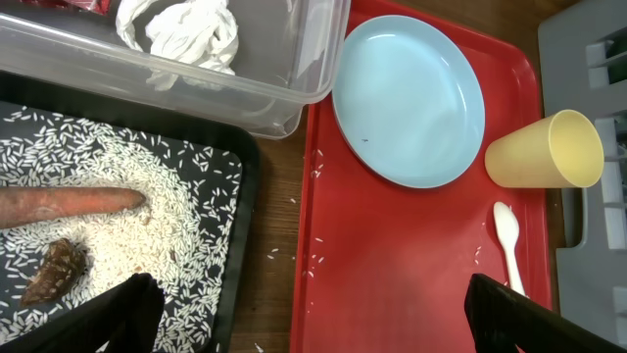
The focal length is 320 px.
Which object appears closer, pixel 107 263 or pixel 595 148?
pixel 107 263

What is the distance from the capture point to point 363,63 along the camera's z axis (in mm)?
333

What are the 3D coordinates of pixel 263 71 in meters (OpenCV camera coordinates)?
(-0.047, -0.100, 0.298)

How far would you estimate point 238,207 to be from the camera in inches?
10.65

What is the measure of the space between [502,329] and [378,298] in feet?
0.777

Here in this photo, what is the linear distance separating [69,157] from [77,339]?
226 mm

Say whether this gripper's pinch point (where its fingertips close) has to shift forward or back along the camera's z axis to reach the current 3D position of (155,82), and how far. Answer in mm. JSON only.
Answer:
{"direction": "forward", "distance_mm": 112}

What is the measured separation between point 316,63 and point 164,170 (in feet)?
0.486

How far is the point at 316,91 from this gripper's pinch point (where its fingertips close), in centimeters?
13.5

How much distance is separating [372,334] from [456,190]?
0.175m

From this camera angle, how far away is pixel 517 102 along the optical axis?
15.82 inches

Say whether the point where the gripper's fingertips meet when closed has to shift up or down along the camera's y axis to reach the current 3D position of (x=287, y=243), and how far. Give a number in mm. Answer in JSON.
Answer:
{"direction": "down", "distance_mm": 25}

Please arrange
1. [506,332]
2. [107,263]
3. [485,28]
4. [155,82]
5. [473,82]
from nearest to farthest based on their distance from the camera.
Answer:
[506,332] < [155,82] < [107,263] < [473,82] < [485,28]

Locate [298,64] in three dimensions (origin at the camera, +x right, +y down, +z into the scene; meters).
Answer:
(-0.014, -0.104, 0.291)

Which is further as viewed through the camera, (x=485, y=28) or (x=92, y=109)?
(x=485, y=28)

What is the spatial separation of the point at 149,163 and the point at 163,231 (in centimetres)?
5.6

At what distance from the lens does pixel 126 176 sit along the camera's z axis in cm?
24.7

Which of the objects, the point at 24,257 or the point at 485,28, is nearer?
the point at 24,257

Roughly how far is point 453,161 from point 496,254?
11.8 centimetres

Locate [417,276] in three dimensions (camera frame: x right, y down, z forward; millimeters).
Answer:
(105, 99, 318)

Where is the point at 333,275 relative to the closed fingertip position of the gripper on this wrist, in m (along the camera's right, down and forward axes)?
(0.019, 0.055, 0.195)

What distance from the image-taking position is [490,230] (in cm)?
35.5

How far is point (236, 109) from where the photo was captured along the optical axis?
23.9 centimetres

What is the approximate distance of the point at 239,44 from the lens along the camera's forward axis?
0.966ft

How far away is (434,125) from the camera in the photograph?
0.349 metres

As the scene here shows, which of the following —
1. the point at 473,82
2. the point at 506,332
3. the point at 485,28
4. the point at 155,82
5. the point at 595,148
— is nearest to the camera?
the point at 506,332

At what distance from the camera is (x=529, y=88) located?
40.1cm
